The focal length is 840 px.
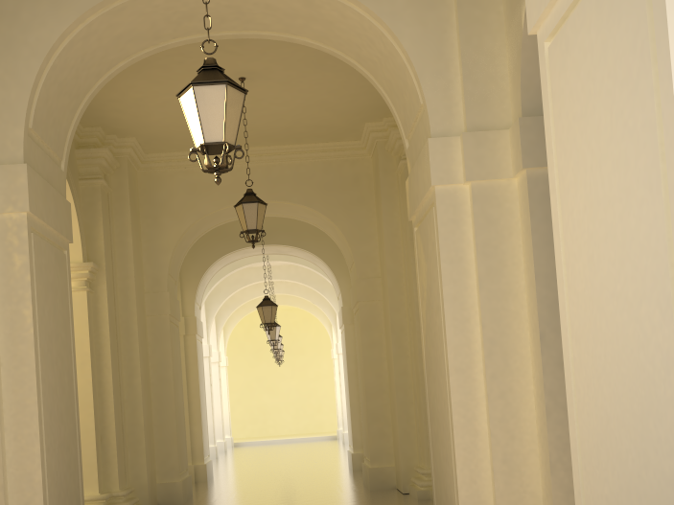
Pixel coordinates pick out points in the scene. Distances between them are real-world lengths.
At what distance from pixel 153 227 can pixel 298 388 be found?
2696 cm

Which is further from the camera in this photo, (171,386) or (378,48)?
(171,386)

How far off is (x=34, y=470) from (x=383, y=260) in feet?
30.9

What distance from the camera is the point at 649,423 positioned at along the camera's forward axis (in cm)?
328

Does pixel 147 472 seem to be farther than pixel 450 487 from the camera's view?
Yes

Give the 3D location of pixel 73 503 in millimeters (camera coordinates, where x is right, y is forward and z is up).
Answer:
(-2577, 7879, -2438)

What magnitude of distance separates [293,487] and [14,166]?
11115 millimetres

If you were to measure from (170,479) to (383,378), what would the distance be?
14.5 ft

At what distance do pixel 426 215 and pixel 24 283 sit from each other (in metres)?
3.79

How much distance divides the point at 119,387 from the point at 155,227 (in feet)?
10.9

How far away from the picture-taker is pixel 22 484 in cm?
697

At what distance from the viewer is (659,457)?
320 cm

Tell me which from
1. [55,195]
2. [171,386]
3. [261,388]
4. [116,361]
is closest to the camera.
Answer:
[55,195]

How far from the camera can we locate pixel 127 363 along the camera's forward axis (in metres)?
14.6

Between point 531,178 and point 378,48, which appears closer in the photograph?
point 531,178

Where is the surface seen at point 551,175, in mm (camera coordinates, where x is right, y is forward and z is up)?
(1088, 4399, 379)

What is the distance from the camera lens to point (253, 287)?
33400 mm

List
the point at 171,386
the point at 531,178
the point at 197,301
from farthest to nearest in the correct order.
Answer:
the point at 197,301, the point at 171,386, the point at 531,178

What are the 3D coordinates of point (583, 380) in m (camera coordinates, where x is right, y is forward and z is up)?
(1.18, 4.00, -0.61)

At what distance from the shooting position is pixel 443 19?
7903 mm

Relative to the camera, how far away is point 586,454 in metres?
3.98

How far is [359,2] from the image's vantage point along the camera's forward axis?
7.91m

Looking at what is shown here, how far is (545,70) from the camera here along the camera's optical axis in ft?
14.6
